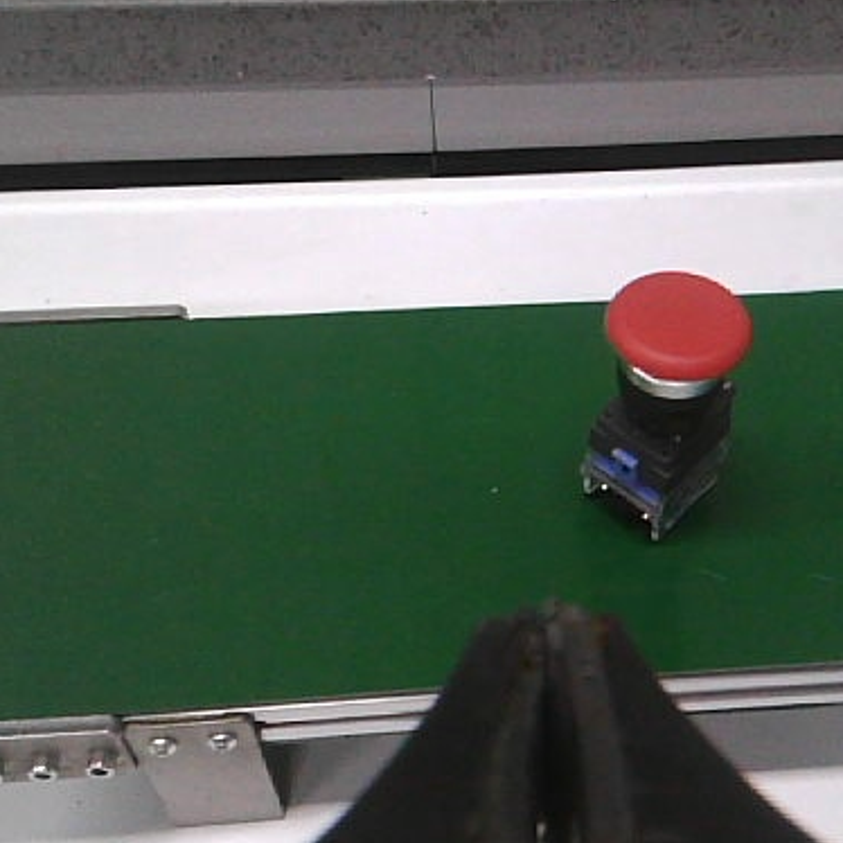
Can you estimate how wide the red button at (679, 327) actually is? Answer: 0.037 metres
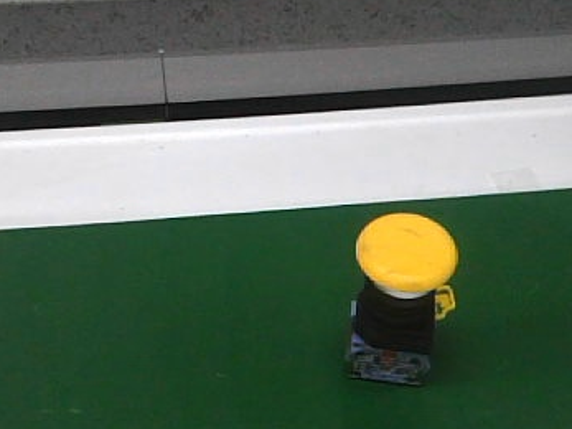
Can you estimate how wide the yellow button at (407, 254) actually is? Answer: 0.038 metres
